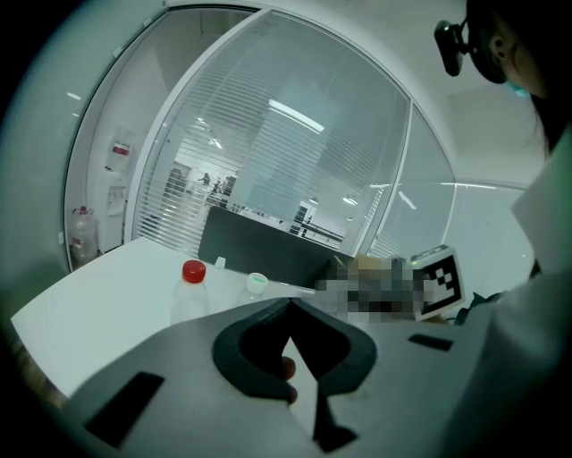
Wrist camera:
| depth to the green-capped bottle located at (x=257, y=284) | 19 cm |
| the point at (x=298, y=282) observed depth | 65 cm |
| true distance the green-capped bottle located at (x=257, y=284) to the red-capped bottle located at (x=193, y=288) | 9 cm |
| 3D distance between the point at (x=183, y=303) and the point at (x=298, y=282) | 57 cm |
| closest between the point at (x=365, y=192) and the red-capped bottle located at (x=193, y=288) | the red-capped bottle located at (x=193, y=288) |
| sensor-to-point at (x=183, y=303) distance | 14 cm |
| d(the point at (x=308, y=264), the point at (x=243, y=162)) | 56 cm |
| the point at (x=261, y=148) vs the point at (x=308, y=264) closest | the point at (x=261, y=148) |
